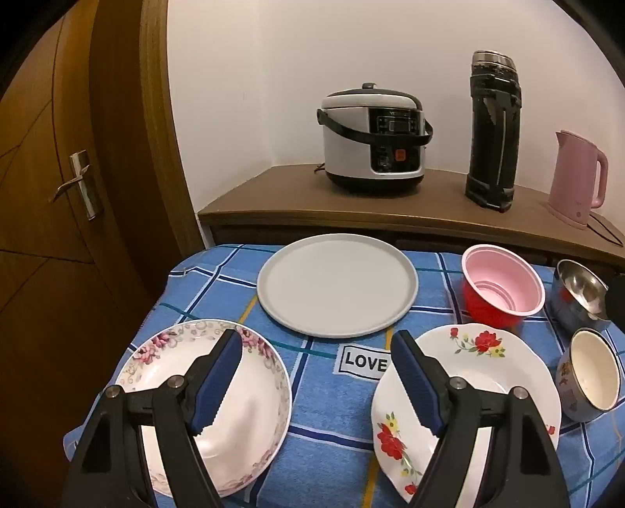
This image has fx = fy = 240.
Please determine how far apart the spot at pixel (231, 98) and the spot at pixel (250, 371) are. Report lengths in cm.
~60.3 cm
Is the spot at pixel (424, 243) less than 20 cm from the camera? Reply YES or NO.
NO
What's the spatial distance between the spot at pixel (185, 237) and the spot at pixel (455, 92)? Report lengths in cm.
~80.9 cm
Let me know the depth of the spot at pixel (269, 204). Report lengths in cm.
~43.4 cm
